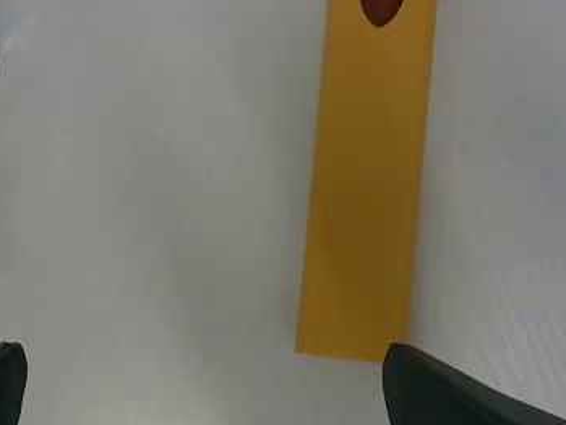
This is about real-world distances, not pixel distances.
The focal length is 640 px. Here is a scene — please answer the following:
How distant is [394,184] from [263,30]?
112mm

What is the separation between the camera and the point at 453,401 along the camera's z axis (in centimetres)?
10.9

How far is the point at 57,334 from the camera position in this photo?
335 mm

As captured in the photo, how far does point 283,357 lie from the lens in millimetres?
321

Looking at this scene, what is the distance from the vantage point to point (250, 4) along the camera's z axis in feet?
1.14

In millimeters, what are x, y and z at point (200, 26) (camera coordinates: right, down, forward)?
(-45, -99, 349)

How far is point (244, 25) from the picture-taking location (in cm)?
34.6

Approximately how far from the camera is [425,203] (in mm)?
324

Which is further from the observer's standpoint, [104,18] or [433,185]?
[104,18]

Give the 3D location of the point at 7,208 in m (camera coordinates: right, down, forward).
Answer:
(-0.157, -0.003, 0.348)

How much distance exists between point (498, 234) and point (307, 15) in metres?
0.15

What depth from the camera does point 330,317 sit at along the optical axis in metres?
0.30

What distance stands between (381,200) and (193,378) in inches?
5.19

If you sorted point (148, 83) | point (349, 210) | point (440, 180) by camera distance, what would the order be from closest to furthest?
1. point (349, 210)
2. point (440, 180)
3. point (148, 83)

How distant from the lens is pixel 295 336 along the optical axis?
322mm

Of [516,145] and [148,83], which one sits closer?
[516,145]

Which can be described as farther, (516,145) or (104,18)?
(104,18)

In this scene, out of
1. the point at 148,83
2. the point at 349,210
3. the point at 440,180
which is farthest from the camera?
the point at 148,83

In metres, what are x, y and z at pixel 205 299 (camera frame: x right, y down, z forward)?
(-0.041, 0.046, 0.330)

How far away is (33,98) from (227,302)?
0.16 m

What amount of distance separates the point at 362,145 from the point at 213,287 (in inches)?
4.09

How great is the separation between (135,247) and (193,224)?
1.36 inches

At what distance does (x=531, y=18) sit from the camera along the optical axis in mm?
331
